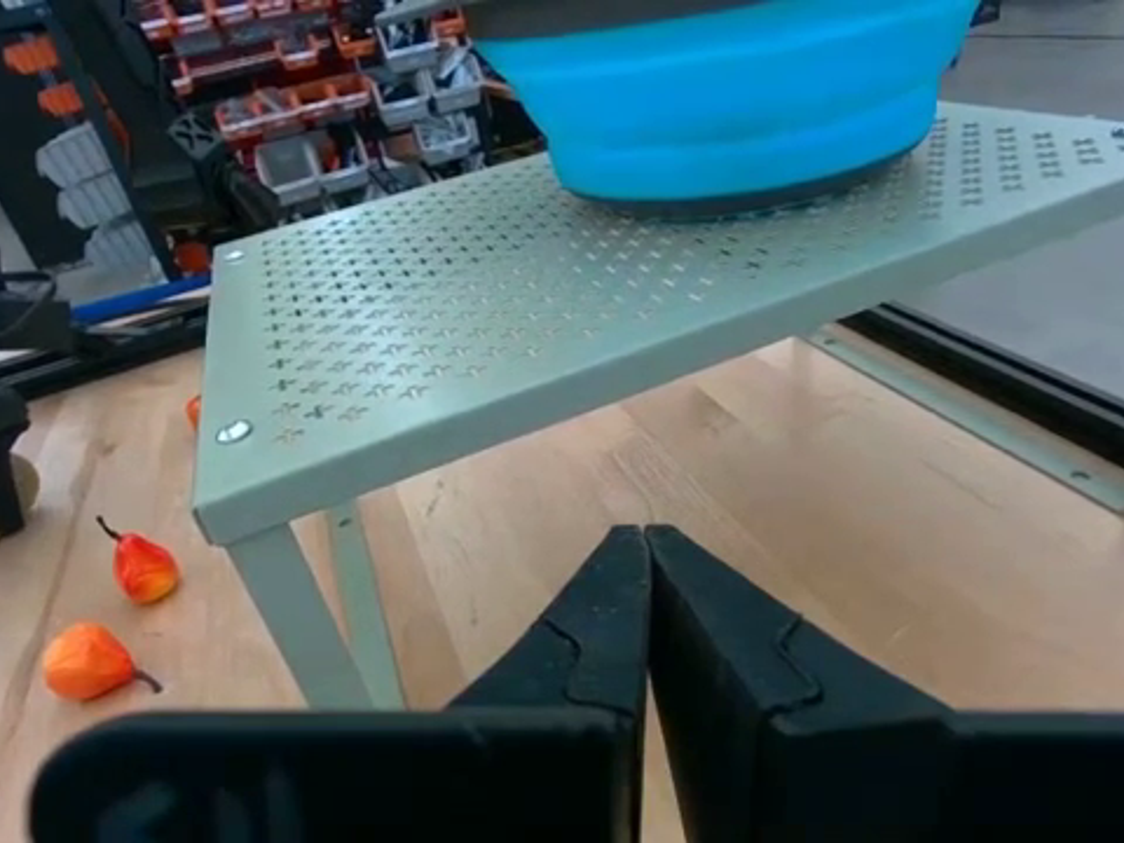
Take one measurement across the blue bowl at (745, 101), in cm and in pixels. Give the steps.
Physical size ≈ 13.1 cm
Opposite edges: (538, 123), (940, 78)
Size in pixels = √((940 − 538)² + (123 − 78)²) = 405 px
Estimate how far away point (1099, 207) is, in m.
0.23
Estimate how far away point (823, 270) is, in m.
0.21
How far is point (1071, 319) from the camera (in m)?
2.12
